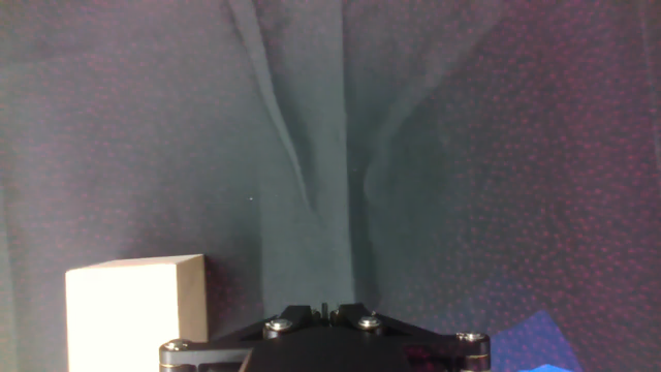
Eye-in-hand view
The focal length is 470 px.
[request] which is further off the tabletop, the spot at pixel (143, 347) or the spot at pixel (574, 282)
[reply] the spot at pixel (143, 347)
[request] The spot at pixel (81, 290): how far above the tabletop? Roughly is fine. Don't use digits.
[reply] fifty-nine millimetres
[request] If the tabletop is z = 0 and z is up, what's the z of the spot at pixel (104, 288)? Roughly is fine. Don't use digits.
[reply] fifty-nine millimetres
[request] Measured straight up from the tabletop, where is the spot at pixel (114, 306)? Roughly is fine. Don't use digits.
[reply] fifty-nine millimetres
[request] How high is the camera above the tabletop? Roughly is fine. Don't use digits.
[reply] three hundred seventeen millimetres
